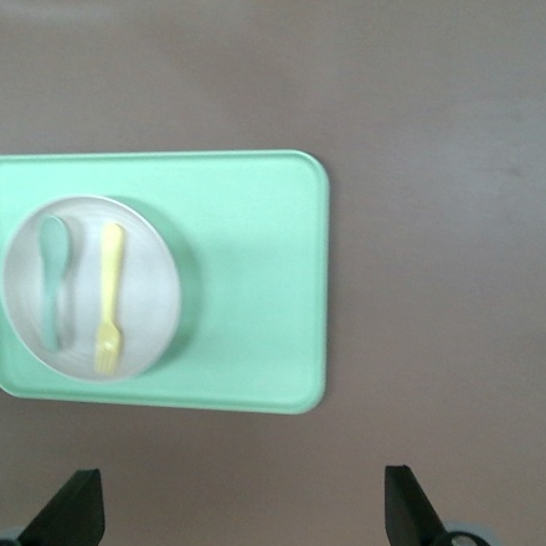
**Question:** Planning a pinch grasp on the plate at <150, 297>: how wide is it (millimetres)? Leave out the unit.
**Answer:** 190

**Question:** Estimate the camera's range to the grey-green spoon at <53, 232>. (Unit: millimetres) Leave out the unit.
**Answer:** 495

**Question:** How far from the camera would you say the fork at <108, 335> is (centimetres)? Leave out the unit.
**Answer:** 51.2

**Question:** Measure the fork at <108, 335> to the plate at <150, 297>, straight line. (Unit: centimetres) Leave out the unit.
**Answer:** 6.2

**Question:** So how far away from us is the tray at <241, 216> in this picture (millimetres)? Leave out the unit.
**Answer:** 480

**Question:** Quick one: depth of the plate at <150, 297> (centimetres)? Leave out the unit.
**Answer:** 50.6

